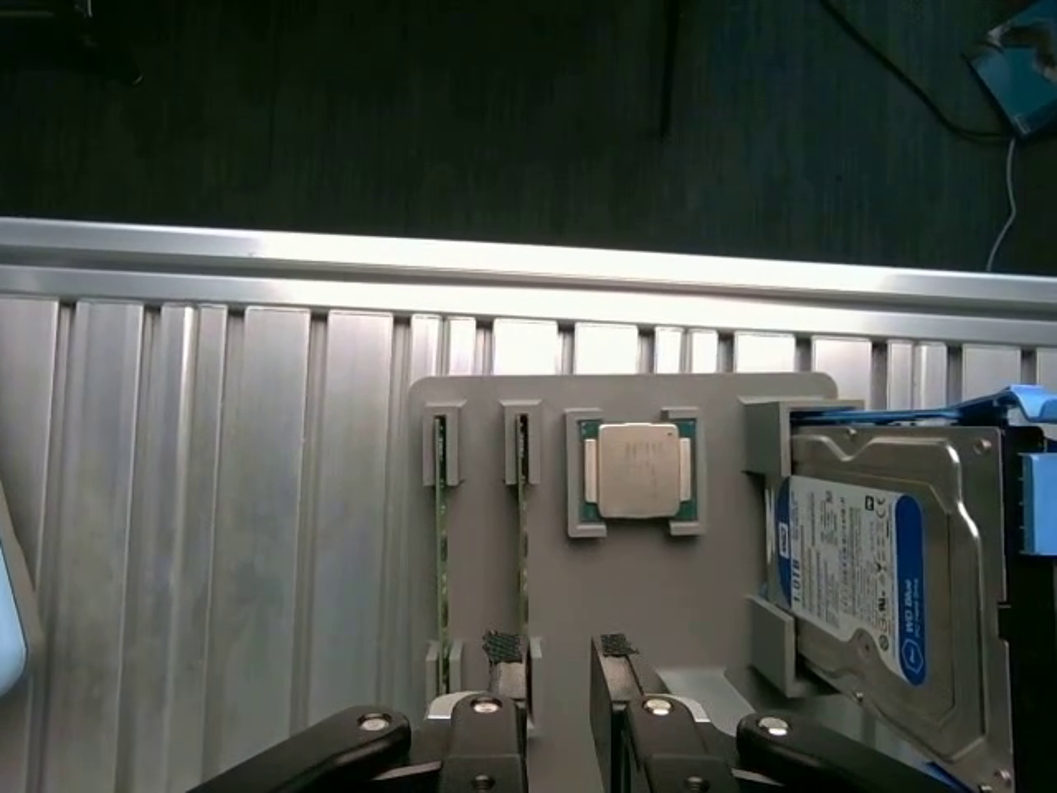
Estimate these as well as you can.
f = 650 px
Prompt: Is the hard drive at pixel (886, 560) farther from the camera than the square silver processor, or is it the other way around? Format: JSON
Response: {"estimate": "square silver processor"}

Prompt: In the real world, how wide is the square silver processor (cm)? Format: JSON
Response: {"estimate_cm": 3.8}

